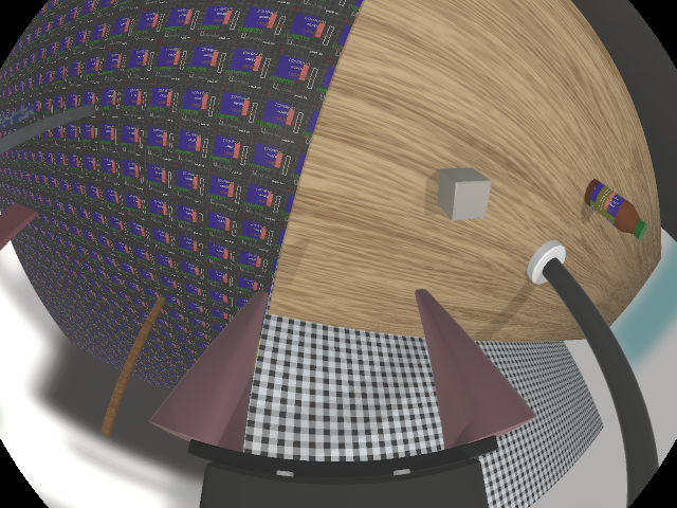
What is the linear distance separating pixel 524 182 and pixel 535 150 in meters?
0.048

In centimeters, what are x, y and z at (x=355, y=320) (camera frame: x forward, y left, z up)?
(38.6, -2.9, -10.9)

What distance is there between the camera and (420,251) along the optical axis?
0.305m

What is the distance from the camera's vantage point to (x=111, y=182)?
0.960 meters

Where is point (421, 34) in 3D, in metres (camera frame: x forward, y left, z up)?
(0.150, -0.079, 0.208)

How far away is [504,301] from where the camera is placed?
0.388m

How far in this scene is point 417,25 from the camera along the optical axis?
0.144 meters

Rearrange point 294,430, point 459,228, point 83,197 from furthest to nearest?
1. point 83,197
2. point 294,430
3. point 459,228

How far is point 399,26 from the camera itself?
0.147 m

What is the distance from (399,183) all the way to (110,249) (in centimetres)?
206.9

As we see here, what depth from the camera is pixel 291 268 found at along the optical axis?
1.028ft

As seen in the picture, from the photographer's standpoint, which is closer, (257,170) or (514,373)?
(514,373)

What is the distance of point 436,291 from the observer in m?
0.355

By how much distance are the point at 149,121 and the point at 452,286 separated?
142.0 cm

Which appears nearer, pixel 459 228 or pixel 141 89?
pixel 459 228

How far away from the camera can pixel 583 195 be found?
24.8 centimetres

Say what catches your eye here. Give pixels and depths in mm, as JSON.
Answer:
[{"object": "cube", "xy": [463, 193], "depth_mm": 209}, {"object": "bottle", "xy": [600, 205], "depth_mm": 215}]

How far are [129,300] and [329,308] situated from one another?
2.282 meters
